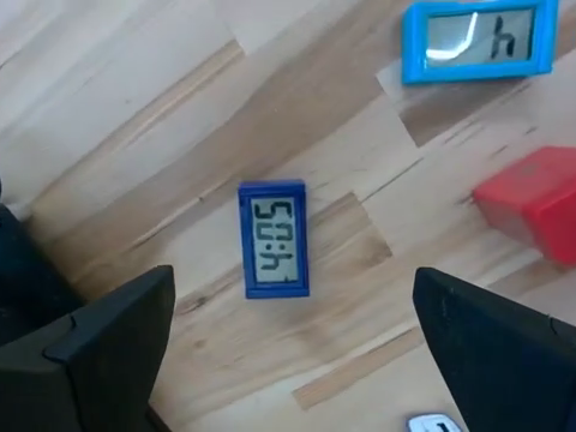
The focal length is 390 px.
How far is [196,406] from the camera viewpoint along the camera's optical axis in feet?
0.78

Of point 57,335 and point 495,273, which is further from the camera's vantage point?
point 495,273

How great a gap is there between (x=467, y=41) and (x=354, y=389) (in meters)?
0.20

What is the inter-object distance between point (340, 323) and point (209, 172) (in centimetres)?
11.4

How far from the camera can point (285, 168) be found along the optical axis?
0.679 ft

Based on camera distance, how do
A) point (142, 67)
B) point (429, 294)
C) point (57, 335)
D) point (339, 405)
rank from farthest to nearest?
point (339, 405), point (142, 67), point (429, 294), point (57, 335)

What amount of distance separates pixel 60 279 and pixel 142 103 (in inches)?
4.14

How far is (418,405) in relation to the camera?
0.787ft

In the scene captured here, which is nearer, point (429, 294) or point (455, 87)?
point (429, 294)

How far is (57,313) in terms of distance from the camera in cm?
20.1

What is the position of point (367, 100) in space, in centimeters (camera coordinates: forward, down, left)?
(20.0, -5.8, -4.0)

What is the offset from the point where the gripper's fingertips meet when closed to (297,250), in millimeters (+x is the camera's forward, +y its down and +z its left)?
(96, -2, -4)

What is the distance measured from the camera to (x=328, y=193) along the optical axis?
21.0 cm

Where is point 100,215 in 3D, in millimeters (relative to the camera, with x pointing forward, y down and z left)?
(211, 0, 106)

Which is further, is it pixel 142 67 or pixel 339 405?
pixel 339 405

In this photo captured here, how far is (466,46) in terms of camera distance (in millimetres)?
184

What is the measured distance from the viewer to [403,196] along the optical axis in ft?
0.69

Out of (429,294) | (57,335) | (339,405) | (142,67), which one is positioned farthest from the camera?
(339,405)

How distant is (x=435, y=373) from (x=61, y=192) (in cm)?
24.0

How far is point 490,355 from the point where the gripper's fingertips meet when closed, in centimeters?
5.1

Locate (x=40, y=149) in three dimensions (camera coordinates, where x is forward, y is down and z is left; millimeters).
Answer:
(202, -37, 136)

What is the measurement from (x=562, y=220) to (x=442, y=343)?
10.3cm

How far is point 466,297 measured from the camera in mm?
86

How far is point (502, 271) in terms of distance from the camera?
222 mm

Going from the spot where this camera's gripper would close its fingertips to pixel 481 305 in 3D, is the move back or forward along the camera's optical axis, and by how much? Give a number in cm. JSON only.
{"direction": "back", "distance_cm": 2.8}

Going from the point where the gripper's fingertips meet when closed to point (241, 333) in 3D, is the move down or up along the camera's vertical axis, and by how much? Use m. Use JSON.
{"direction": "down", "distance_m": 0.049}

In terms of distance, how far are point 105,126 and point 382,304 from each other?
18.2 centimetres
